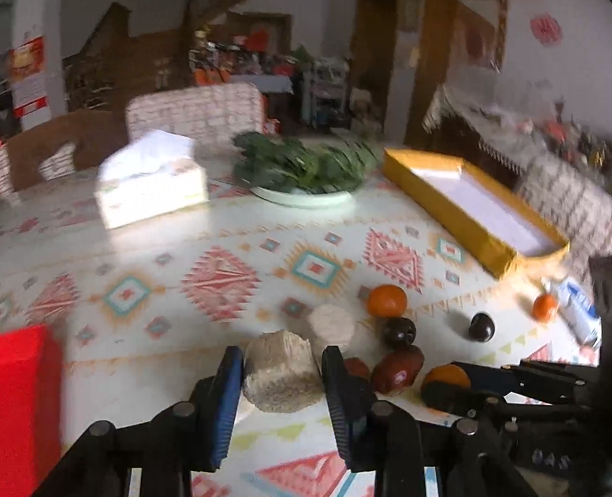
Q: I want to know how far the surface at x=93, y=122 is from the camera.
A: I'd say 59.7 centimeters.
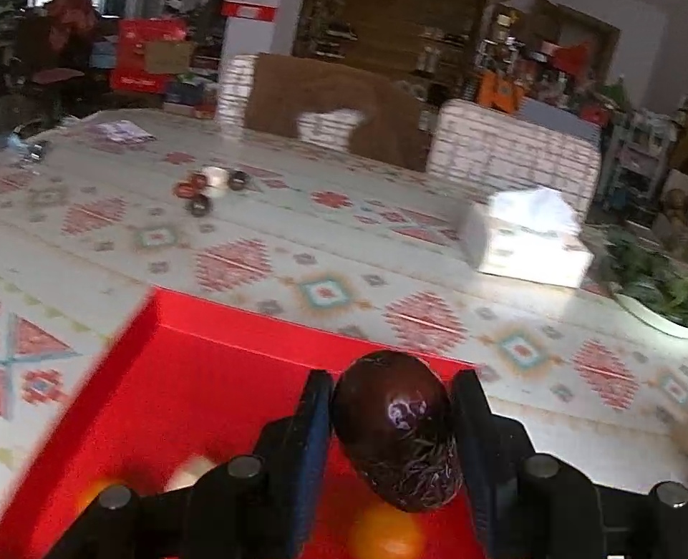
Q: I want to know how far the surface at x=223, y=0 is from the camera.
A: I'd say 227.9 centimeters.
